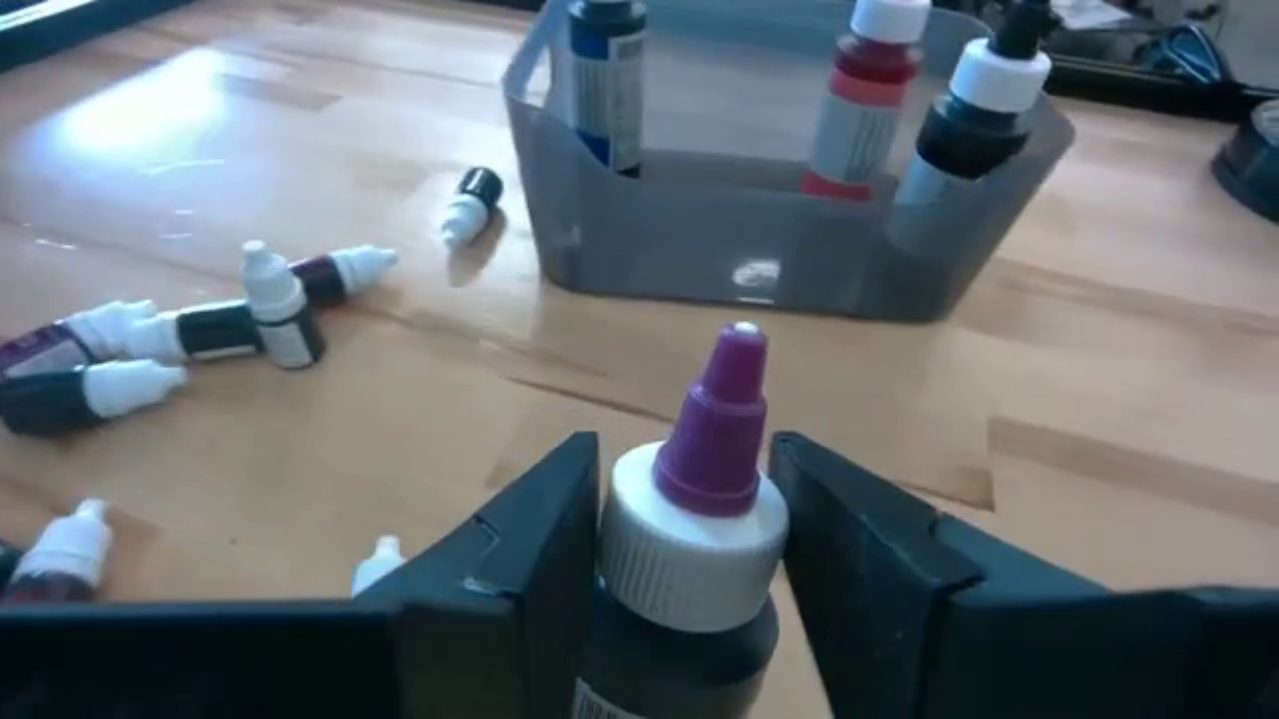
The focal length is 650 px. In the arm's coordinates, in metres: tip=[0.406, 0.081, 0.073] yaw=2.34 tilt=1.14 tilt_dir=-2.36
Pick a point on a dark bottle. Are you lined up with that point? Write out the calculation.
Dark bottle: pixel (698, 524)
Where the gripper would land if lowered vertically: (699, 469)
Error right in the picture ≈ -0.002 m
Error up in the picture ≈ -0.019 m
Picture right, in the arm's axes = (cos(yaw), sin(yaw)) = (cos(2.34), sin(2.34)) = (-0.696, 0.718)
Picture up, in the arm's axes = (-sin(yaw), cos(yaw)) = (-0.718, -0.696)
Move = error right * picture right + error up * picture up = -0.002 * (-0.696, 0.718) + (-0.019) * (-0.718, -0.696) = (0.015, 0.012) m
New position = tip + move = (0.406, 0.081) + (0.015, 0.012) = (0.421, 0.093) m
Distance to move = sqrt(0.015^2 + 0.012^2) = 0.019 m
Lined up (within 0.02 m)? 0.019 < 0.02, so yes
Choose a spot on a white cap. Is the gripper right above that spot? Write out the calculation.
White cap: pixel (1002, 76)
Where the gripper would land if lowered vertically: (699, 469)
Error right in the picture ≈ 0.107 m
Error up in the picture ≈ 0.147 m
Picture right, in the arm's axes = (cos(yaw), sin(yaw)) = (cos(2.34), sin(2.34)) = (-0.696, 0.718)
Picture up, in the arm's axes = (-sin(yaw), cos(yaw)) = (-0.718, -0.696)
Move = error right * picture right + error up * picture up = 0.107 * (-0.696, 0.718) + 0.147 * (-0.718, -0.696) = (-0.180, -0.025) m
New position = tip + move = (0.406, 0.081) + (-0.180, -0.025) = (0.226, 0.056) m
Distance to move = sqrt((-0.180)^2 + (-0.025)^2) = 0.182 m
Lined up (within 0.02 m)? 0.182 >= 0.02, so no
